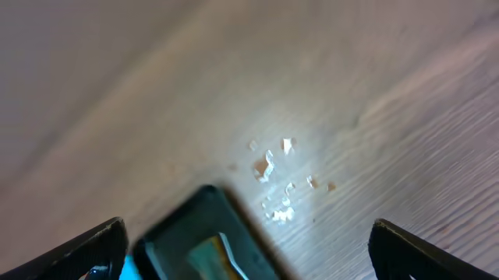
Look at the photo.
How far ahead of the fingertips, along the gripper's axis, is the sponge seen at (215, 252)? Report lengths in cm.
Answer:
Approximately 22.1 cm
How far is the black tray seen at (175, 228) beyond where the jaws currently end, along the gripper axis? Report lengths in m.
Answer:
Approximately 0.258 m
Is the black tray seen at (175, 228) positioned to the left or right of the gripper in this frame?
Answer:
Left
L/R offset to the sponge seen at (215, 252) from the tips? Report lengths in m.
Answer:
Left by 0.054 m
